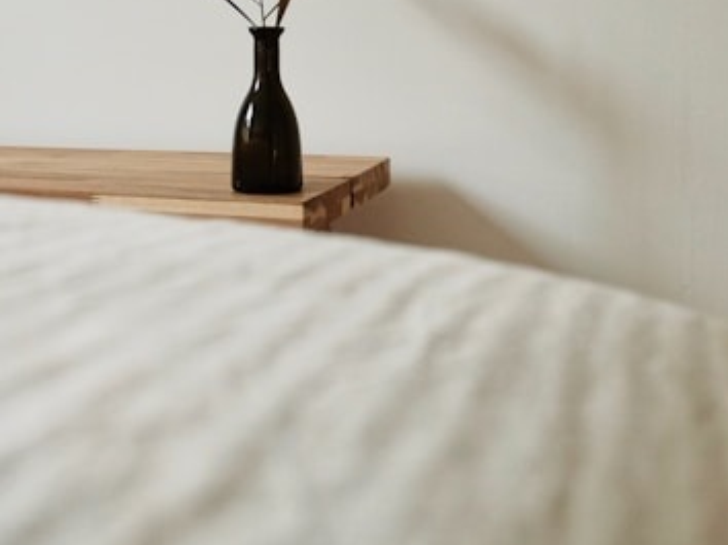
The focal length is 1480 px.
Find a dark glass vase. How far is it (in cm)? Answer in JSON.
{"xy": [266, 126], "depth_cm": 155.2}
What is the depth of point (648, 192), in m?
1.723
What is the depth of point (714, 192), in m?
1.704
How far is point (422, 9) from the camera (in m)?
1.767
